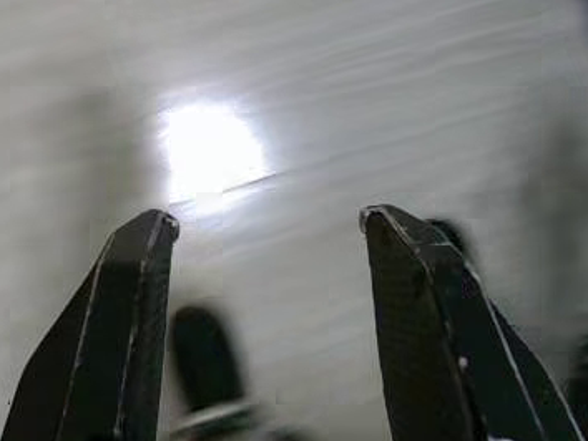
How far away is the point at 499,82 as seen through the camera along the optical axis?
743 mm

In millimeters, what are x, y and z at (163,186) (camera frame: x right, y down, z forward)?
(-130, -34, 665)

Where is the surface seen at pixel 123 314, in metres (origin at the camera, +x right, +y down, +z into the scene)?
(-0.020, 0.011, 0.080)

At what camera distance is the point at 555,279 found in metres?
0.75

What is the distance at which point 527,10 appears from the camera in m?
0.75

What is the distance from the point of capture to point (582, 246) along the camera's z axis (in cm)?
75.0

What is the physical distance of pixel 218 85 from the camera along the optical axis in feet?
2.23

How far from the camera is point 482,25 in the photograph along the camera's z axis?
740mm

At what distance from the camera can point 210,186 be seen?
67.1 cm

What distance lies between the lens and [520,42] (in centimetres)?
74.7

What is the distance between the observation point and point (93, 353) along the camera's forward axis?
7.5 cm

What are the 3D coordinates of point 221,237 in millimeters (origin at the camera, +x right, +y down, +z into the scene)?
(-72, 17, 670)

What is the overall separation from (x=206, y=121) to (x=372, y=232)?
580 mm
